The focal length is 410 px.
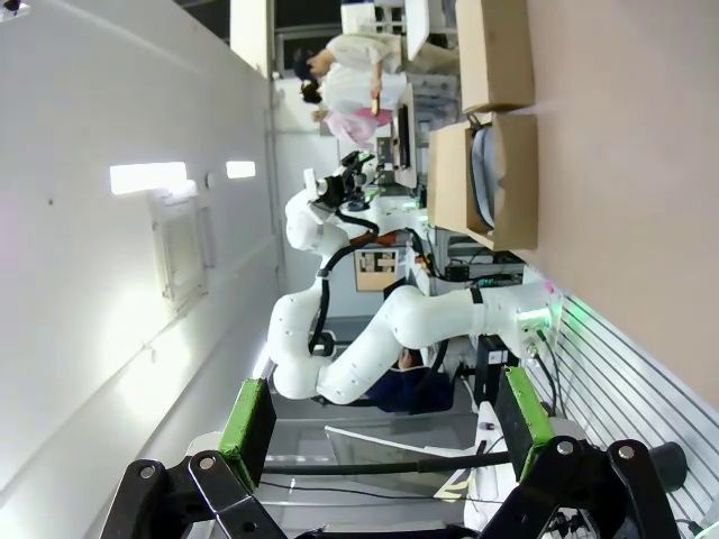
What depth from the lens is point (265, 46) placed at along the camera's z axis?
5.092 meters

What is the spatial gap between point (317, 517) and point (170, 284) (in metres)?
2.170

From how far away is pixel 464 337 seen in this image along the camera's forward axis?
2.733 meters

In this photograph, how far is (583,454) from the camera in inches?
3.46

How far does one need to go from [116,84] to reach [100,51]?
271 mm

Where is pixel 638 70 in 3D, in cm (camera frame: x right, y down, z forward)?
(30.6, -22.9, 33.4)

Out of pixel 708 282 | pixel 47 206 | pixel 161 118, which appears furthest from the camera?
pixel 161 118

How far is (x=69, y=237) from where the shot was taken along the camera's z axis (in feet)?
5.641

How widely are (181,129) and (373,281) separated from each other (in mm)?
2061

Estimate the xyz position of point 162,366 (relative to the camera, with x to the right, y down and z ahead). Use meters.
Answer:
(-1.403, 0.625, 2.643)

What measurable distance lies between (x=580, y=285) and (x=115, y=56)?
2.683 meters

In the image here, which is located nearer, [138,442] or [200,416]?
[138,442]

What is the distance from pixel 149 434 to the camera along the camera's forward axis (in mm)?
2363

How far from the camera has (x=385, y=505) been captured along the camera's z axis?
9.826 feet

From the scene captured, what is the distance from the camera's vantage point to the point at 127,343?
223.5 cm

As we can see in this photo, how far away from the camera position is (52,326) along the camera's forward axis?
1570mm

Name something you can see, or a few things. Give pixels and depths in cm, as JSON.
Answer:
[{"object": "box", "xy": [504, 184], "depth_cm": 66.2}]

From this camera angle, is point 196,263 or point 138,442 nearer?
point 138,442
